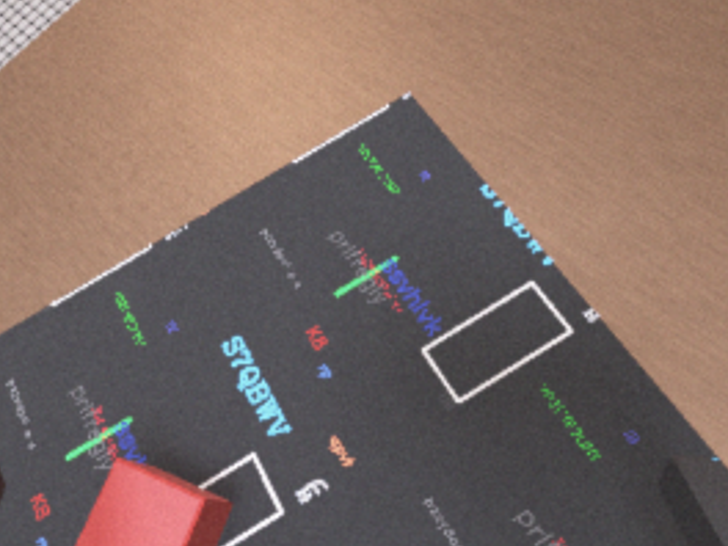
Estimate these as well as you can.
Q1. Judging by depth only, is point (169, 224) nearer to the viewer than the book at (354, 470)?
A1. Nope

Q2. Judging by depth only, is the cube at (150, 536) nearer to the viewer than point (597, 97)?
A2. Yep

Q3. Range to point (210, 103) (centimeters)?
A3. 24.9 centimeters.

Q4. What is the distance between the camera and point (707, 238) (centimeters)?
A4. Roughly 21.2 centimeters.

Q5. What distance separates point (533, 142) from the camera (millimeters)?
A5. Somewhere near 229 millimeters.

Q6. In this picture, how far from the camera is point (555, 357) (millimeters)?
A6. 168 millimeters or so.

